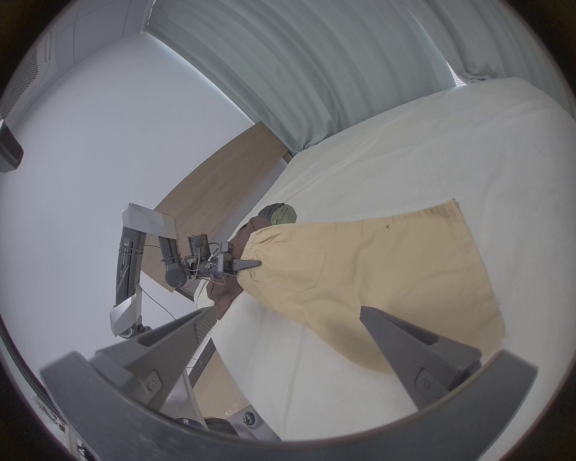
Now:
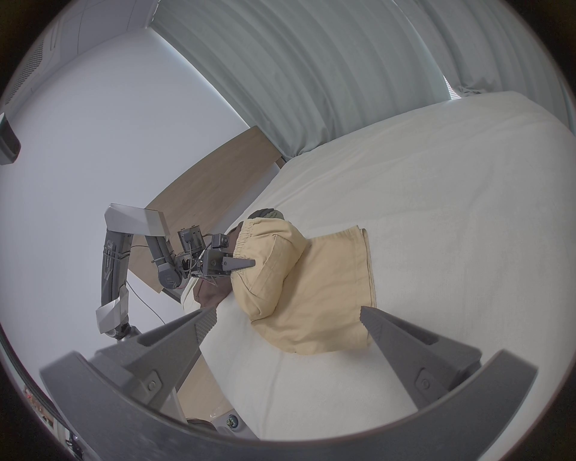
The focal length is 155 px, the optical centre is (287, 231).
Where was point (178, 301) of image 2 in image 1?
[191, 299]
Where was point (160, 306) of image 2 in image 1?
[173, 305]
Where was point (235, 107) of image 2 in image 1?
[239, 104]
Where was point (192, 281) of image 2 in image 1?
[203, 281]
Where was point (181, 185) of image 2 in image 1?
[189, 184]
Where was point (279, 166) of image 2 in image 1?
[286, 160]
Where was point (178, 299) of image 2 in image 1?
[191, 297]
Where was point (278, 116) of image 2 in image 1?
[282, 111]
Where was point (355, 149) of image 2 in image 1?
[363, 140]
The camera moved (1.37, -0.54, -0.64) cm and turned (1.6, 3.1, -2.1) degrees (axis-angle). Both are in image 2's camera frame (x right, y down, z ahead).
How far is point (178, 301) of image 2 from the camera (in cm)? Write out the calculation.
Match in image 1: (191, 299)
Lens distortion: too large to triangulate
Depth by eye: about 78.0 cm
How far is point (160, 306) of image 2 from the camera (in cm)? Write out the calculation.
Match in image 1: (173, 305)
Lens distortion: too large to triangulate
Depth by eye: about 71.7 cm
